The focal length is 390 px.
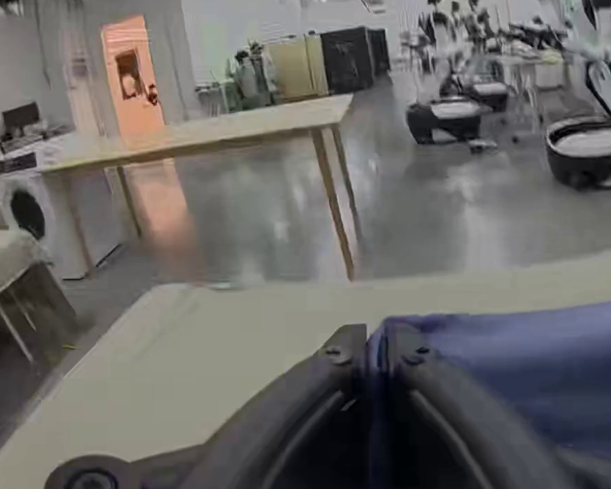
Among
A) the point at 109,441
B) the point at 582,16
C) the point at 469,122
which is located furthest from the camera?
the point at 469,122

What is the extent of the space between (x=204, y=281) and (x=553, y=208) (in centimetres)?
199.4

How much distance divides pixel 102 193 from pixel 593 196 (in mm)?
3158

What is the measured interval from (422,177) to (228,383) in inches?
96.22

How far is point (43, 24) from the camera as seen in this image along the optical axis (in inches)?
222.04

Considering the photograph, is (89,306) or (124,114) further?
(124,114)

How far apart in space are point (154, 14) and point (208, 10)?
1.094 m

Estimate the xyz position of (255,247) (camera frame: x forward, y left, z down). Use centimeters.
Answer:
(241.6, 30.6, 2.4)

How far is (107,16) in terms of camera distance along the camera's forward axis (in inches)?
237.96

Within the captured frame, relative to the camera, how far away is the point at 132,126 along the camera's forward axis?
7.163m

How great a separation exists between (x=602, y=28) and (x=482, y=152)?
1556 mm

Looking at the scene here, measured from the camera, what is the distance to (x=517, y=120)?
12.055 feet

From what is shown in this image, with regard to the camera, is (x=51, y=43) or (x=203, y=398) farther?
(x=51, y=43)

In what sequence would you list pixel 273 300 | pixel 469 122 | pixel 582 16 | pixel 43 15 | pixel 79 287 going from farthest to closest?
pixel 43 15, pixel 469 122, pixel 79 287, pixel 582 16, pixel 273 300

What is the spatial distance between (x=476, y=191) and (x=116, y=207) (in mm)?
2502

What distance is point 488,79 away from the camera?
437.1 centimetres

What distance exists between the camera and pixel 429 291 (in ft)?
2.972

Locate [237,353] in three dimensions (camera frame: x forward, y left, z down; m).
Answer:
(0.856, 0.151, 0.242)

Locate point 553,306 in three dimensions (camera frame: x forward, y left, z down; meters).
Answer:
(0.731, -0.516, 0.157)

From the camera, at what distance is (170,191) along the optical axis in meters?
3.917

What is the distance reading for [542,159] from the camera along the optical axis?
2563 mm

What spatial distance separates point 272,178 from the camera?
3735mm

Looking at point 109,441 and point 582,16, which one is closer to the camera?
point 109,441
